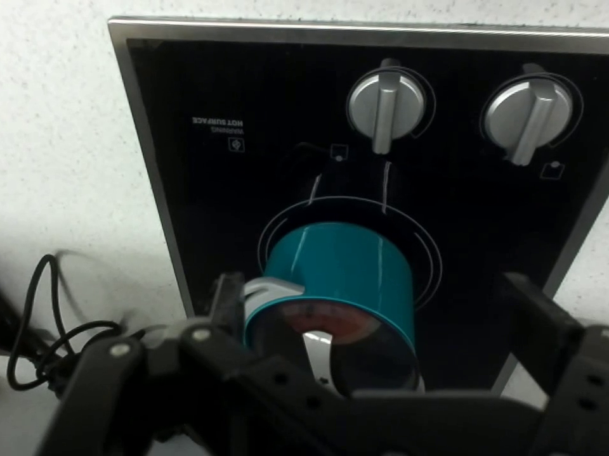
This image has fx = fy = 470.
Which one is more in the foreground, the stove plate at pixel <250, 83> or the spot at pixel <142, 309>?
Answer:
the stove plate at pixel <250, 83>
depth from camera for the spot at pixel <3, 139>
Answer:
34.0 cm
Where along the depth axis is the pale strap-like handle at pixel <319, 354>, counting from the camera?
Answer:
28.5 cm
From the camera's point of view, which is nearer: the spot at pixel <528, 432> or the spot at pixel <368, 23>?
Answer:
the spot at pixel <528, 432>
Can you tell how far the spot at pixel <391, 359> is from the camera?
Answer:
29.6 cm
Could you tell me how far apart the stove plate at pixel <250, 83> and the pale strap-like handle at pixel <319, 354> really are?
Answer:
16.9 cm
